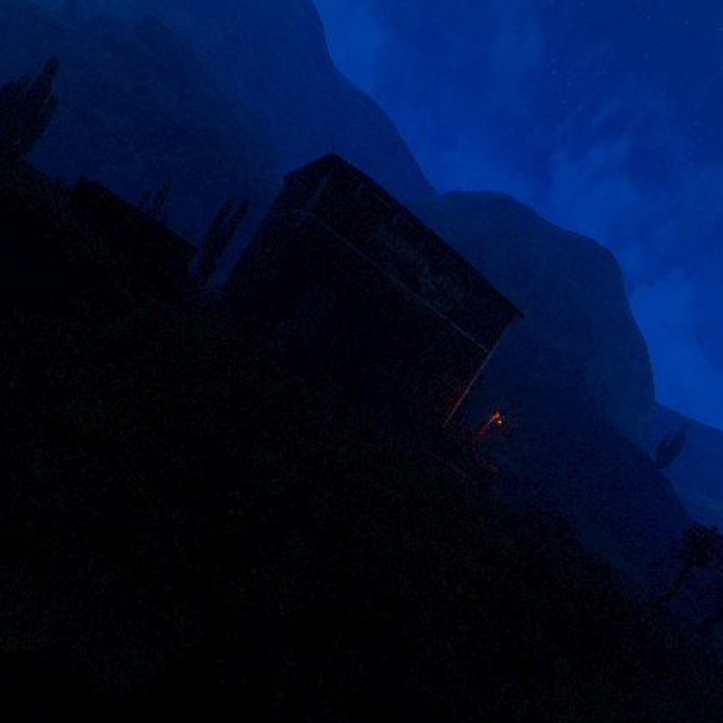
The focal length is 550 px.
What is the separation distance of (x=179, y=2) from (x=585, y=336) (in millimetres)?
72617

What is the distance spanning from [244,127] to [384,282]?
4874 centimetres

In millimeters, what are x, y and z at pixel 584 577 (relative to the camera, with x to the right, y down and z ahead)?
(6294, 6103, 14596)

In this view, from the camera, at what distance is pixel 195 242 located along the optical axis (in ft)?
145

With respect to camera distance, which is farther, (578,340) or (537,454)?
(578,340)

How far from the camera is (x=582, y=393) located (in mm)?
47708

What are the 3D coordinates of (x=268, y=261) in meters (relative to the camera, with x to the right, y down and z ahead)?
(-3.45, -3.61, 21.15)

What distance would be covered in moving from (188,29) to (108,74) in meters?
38.4

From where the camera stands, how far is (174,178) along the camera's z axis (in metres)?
46.0

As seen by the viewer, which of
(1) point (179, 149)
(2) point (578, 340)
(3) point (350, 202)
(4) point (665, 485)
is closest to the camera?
(3) point (350, 202)

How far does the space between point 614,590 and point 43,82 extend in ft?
86.4

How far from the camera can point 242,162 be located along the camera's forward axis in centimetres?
5106

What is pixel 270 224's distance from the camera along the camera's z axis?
83.4ft

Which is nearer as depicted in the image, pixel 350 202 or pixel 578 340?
pixel 350 202

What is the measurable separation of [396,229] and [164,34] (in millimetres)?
47222

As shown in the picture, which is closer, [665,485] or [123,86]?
[665,485]

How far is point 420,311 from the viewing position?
2271cm

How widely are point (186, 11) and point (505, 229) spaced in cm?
5562

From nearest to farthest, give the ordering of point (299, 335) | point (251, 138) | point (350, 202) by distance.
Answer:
point (350, 202) → point (299, 335) → point (251, 138)

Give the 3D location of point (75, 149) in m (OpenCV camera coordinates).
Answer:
(-20.93, -15.29, 43.04)

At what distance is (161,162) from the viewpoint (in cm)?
4612

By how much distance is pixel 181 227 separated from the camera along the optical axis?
145 ft

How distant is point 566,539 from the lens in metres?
21.3
